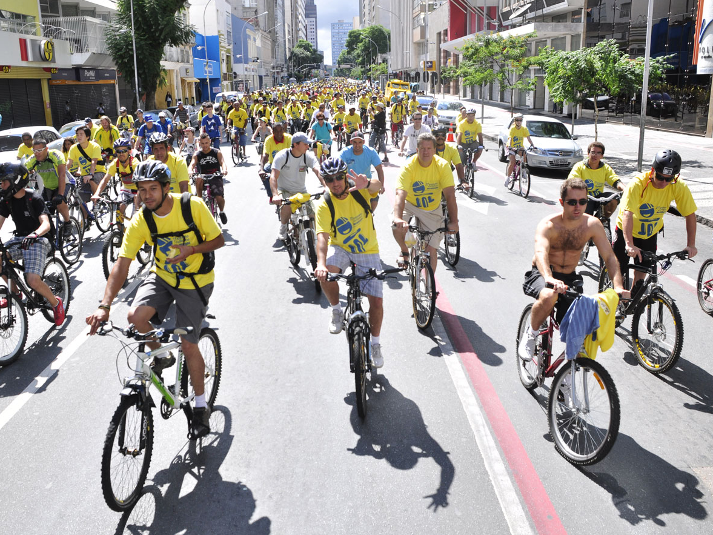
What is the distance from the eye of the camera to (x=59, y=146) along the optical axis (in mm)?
19539

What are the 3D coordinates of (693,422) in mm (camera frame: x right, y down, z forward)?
(2575, 1185, 5234)

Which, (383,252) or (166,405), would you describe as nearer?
(166,405)

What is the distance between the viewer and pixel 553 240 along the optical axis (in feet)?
17.4

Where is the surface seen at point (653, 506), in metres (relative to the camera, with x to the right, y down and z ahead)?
(1.81, 1.45, 4.16)

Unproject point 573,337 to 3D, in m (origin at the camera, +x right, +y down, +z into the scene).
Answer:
(1.44, 0.47, 4.52)

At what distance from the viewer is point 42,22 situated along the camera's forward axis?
38.7 meters

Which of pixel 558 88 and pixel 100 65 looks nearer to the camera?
pixel 558 88

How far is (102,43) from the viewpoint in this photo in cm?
4439

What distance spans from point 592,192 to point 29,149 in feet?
33.2

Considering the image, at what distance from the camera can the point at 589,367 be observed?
4463 millimetres

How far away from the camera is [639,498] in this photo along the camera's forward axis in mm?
4240

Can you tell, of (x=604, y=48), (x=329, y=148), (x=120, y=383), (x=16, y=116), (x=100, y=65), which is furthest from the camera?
(x=100, y=65)

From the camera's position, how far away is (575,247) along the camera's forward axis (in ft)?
17.3

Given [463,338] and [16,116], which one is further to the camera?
[16,116]

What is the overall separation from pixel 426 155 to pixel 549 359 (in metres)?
3.09

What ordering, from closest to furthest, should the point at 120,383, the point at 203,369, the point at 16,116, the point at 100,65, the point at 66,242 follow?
the point at 203,369 < the point at 120,383 < the point at 66,242 < the point at 16,116 < the point at 100,65

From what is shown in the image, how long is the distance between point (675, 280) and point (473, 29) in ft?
213

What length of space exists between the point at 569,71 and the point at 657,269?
536 inches

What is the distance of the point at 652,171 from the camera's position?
21.7 ft

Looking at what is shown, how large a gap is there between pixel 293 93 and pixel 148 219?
47.3m

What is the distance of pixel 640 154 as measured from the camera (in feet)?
62.2

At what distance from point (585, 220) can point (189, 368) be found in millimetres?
3185
